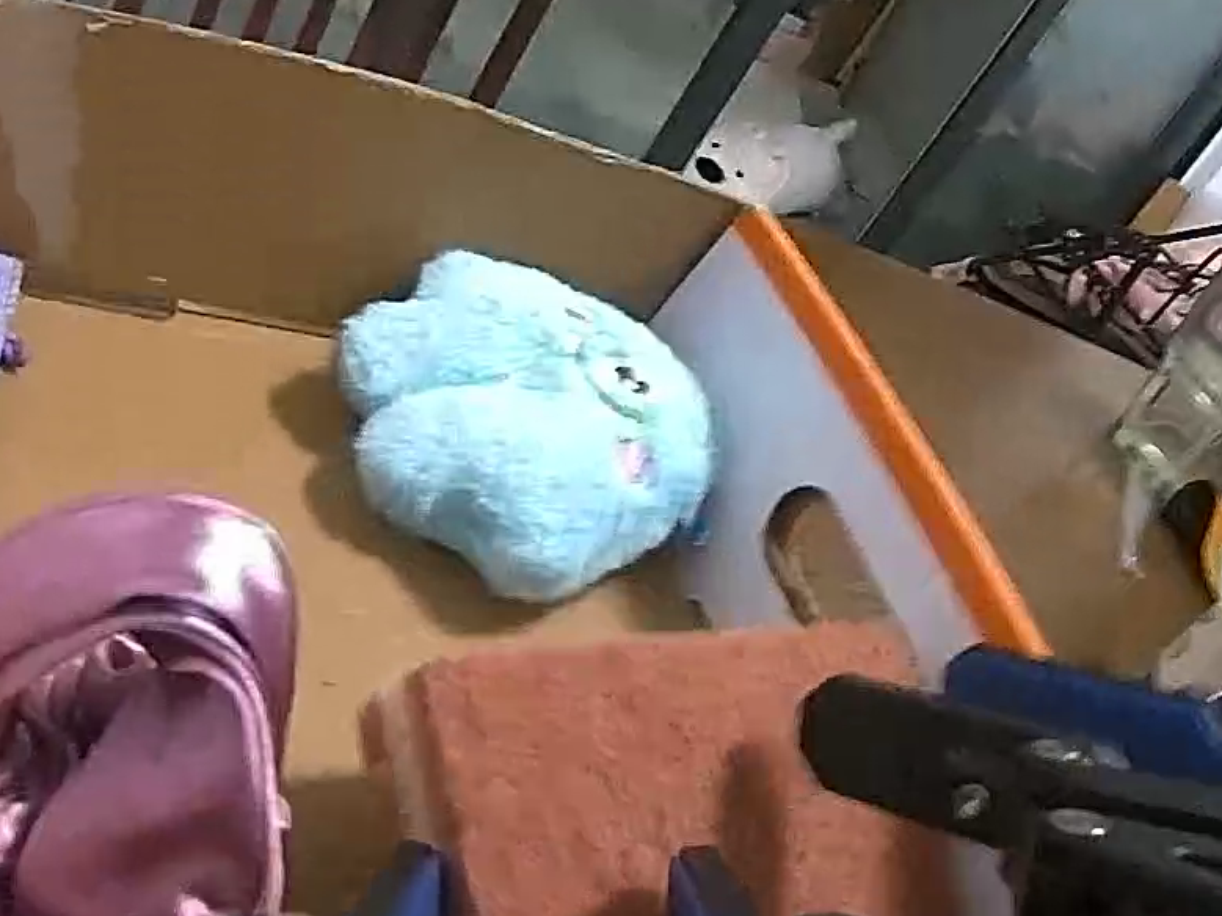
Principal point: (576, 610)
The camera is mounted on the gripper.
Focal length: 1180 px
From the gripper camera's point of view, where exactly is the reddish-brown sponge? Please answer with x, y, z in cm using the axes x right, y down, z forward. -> (1.2, 2.8, 16.2)
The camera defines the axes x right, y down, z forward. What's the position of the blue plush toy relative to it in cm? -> (-0.7, -3.1, 24.3)
